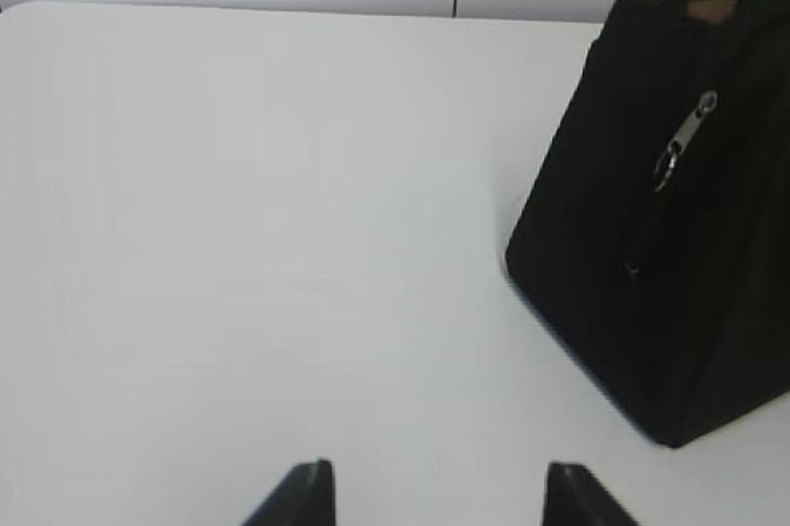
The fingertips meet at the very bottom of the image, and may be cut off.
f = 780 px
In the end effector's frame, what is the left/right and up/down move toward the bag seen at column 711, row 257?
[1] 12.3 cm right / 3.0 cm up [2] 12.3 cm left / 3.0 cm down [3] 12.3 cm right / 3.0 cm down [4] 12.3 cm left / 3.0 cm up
[3] 12.3 cm right / 3.0 cm down
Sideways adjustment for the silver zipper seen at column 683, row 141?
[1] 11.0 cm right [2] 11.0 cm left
[1] 11.0 cm right
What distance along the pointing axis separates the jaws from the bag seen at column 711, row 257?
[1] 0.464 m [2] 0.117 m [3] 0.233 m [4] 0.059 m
[3] 0.233 m
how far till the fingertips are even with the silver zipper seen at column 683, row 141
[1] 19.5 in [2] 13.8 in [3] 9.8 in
[3] 9.8 in
